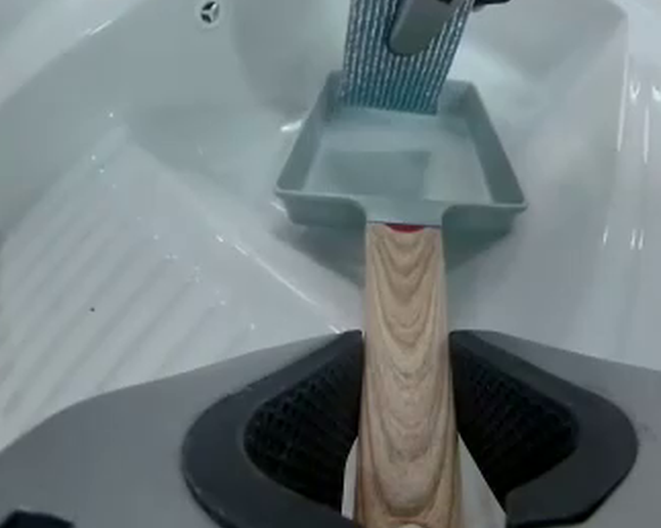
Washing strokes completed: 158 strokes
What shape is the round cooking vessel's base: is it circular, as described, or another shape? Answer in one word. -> Square
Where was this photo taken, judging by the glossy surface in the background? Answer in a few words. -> In a white sink
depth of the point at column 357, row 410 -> 11.9 centimeters
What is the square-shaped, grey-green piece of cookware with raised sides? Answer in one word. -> Pan
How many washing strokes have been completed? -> 158 washing strokes have been completed.
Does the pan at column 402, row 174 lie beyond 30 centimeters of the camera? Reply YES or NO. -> NO
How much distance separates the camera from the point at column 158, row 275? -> 14.5 centimeters
